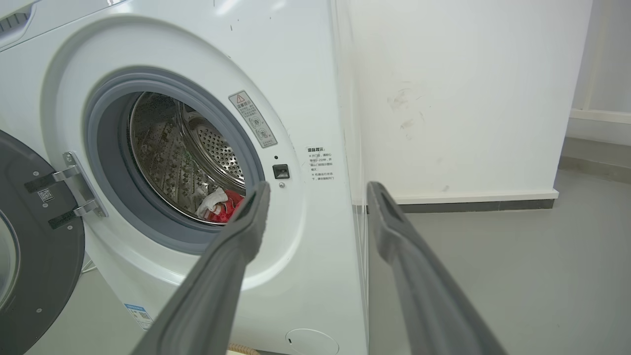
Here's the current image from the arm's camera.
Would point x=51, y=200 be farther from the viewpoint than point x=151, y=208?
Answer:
No
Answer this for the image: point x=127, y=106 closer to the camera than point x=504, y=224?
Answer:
Yes
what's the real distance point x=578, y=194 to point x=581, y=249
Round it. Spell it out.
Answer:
Thirty-six centimetres
